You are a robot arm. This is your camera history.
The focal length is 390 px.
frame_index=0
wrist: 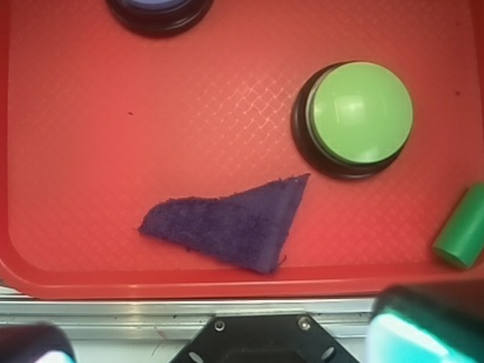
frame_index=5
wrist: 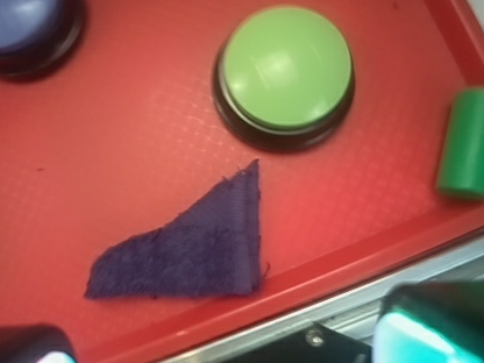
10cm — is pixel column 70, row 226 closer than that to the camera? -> no
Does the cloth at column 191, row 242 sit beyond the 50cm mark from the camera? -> no
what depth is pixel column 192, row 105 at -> 25.1cm
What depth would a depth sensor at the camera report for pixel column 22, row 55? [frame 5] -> 23.9cm
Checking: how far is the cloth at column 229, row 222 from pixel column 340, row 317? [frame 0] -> 10.9cm
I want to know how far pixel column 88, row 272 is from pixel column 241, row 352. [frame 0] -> 12.6cm
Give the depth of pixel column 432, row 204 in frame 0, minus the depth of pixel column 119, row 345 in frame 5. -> 8.2cm
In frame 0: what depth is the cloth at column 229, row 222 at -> 27.9cm
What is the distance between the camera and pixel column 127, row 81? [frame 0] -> 29.5cm
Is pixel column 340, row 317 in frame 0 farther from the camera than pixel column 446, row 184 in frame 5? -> yes
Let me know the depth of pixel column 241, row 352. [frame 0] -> 25.8cm
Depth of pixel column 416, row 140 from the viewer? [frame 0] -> 30.9cm
